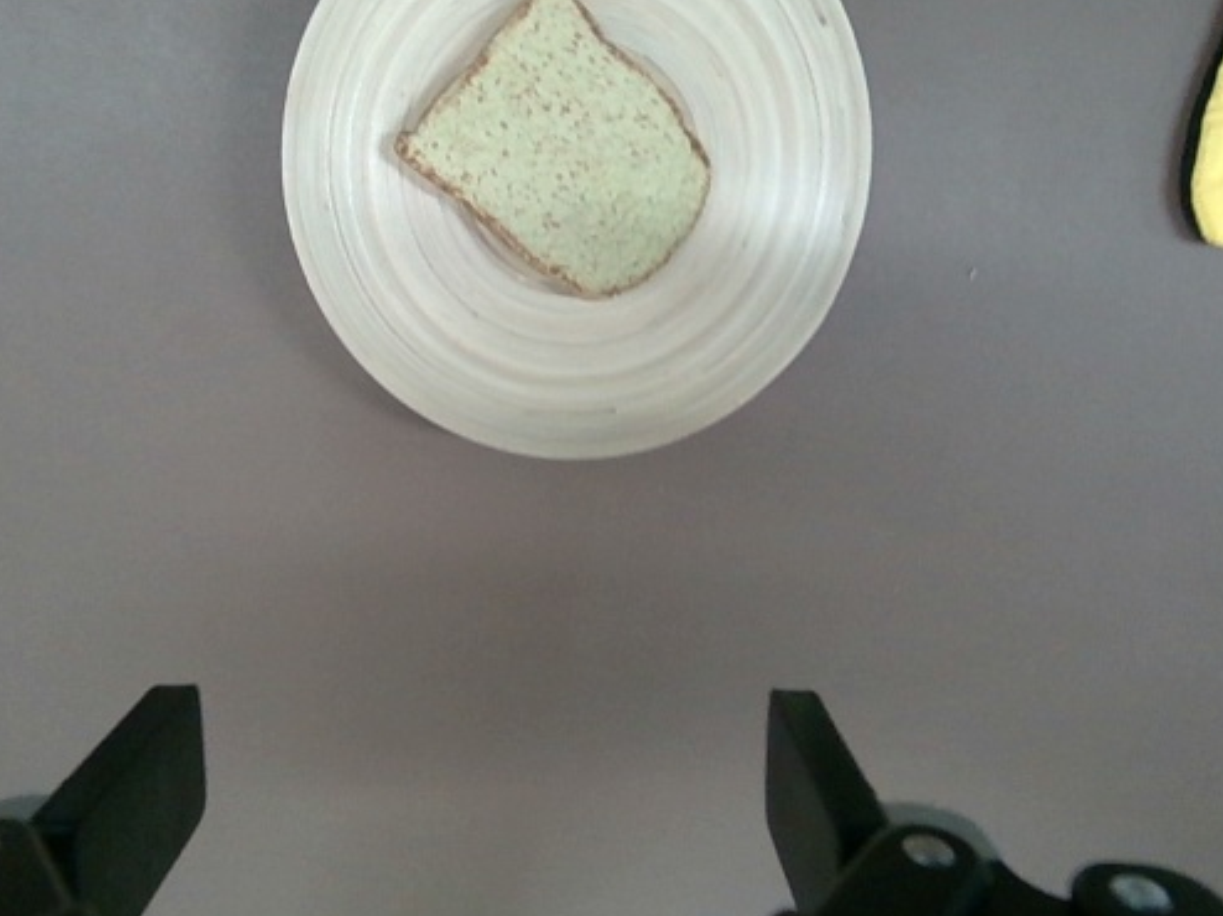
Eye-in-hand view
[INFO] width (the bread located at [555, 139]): 0.138 meters
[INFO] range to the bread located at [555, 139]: 0.481 meters
